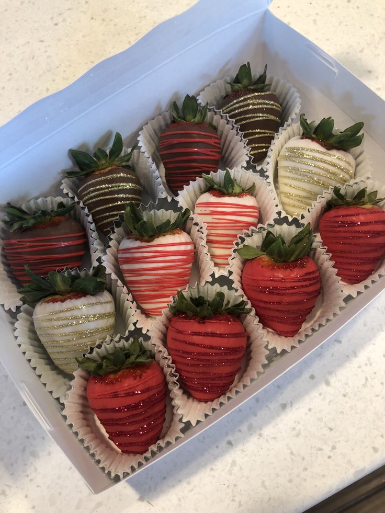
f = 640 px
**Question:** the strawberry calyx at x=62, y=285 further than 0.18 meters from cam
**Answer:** Yes

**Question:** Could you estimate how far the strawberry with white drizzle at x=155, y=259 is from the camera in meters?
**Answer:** 0.331

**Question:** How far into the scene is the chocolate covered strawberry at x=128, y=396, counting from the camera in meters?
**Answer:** 0.293

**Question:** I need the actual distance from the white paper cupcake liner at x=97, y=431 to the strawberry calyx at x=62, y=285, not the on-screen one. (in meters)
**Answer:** 0.076

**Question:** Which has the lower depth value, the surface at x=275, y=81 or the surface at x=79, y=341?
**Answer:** surface at x=79, y=341

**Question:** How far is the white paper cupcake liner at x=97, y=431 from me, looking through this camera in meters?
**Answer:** 0.325

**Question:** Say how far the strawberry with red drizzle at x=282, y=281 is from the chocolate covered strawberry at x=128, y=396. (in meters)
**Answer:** 0.092

